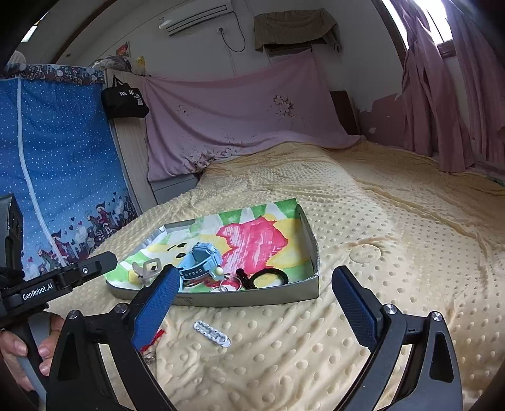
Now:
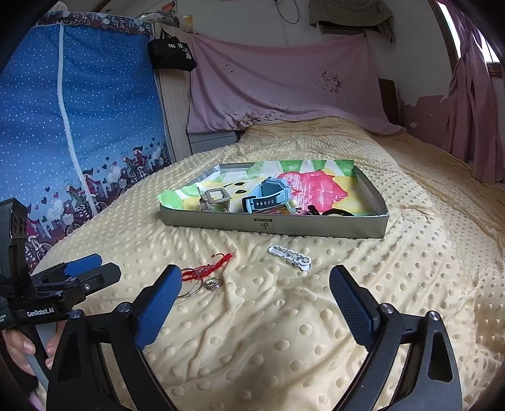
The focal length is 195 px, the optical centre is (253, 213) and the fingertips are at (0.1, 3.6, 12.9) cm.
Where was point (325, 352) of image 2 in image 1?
out of view
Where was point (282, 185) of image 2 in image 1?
[209, 250]
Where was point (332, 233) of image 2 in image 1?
[257, 302]
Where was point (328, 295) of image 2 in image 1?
[238, 377]
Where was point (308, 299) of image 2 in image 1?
[217, 381]
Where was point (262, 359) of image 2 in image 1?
out of view
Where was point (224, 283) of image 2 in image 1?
[156, 359]
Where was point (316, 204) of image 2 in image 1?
[248, 264]
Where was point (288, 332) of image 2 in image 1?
[198, 409]
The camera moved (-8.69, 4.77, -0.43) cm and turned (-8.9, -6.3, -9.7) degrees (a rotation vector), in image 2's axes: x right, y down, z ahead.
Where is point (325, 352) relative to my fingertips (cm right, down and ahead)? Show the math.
Same point in image 1: out of view, so can't triangulate
Estimated depth ≈ 11.0 cm
Right of the camera ≈ 5.3 cm
Down from the camera ≈ 10.4 cm
From the fingertips = (right, down, depth) − fingertips = (5.3, 10.4, 11.0) − (0.1, 3.6, 12.9) = (5.2, 6.8, -1.9) cm
If I closed now, would that point be between the fingertips? no
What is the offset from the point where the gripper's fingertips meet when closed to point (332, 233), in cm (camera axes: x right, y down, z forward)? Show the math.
Same point in image 1: (257, 302)
Lens distortion: too large to triangulate
Estimated depth ≈ 22.9 cm
Right of the camera ≈ 9.8 cm
Down from the camera ≈ 2.5 cm
From the fingertips = (right, down, depth) − fingertips = (9.8, 2.5, 22.9) − (0.1, 3.6, 12.9) = (9.7, -1.1, 10.0) cm
If I closed now, would that point be between the fingertips? no
